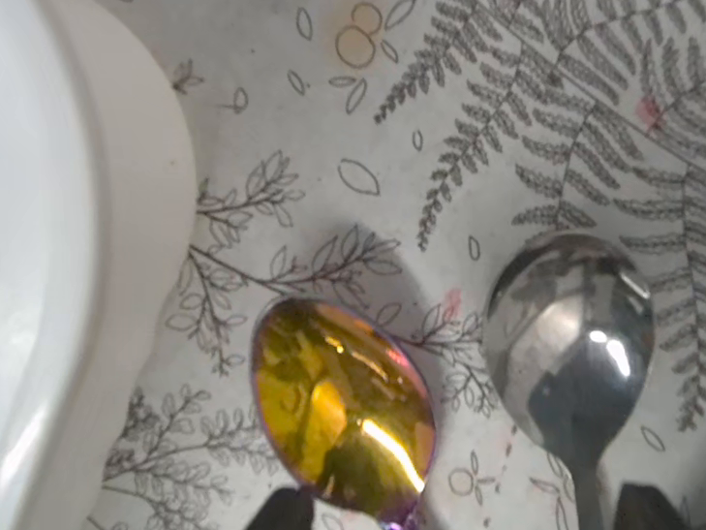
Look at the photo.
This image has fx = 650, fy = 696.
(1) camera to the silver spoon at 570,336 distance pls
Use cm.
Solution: Its depth is about 12.3 cm.
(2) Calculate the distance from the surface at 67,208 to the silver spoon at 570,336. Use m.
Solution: Looks like 0.087 m.
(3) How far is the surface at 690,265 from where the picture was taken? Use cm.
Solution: Close to 13.7 cm.
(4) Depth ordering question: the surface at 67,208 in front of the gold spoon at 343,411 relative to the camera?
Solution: Yep.
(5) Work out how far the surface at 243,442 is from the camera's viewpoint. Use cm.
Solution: It's roughly 16.0 cm from the lens.
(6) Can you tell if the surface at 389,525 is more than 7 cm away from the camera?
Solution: Yep.
